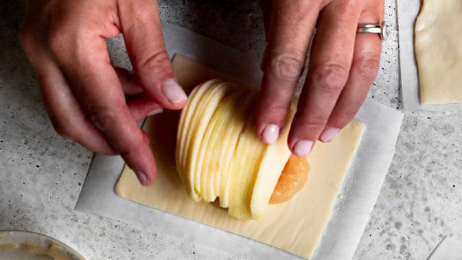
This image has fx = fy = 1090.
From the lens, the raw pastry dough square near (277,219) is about 56.6cm away.
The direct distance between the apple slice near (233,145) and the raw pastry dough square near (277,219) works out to 5.5cm.
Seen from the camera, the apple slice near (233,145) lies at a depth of 53.0cm.
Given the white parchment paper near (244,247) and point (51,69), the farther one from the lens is the white parchment paper near (244,247).
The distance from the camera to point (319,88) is 49.6cm.
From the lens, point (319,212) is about 56.5cm away.
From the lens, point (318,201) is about 56.6cm away.
